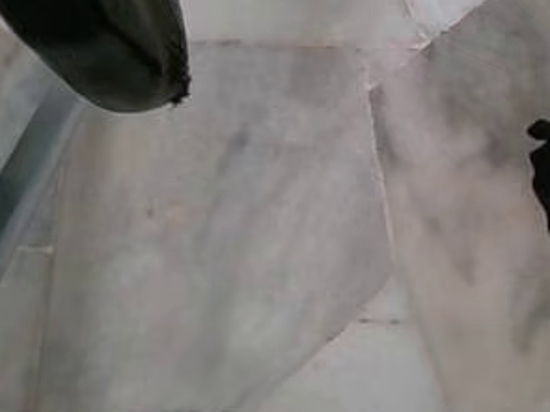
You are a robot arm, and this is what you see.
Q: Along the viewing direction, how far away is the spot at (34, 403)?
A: 71.9 cm
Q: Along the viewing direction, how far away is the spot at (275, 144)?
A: 65.9 cm
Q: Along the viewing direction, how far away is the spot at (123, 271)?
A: 69.3 cm
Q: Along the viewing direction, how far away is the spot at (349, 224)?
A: 66.7 cm
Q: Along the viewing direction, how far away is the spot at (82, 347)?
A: 70.7 cm
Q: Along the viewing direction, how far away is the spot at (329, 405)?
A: 70.4 cm
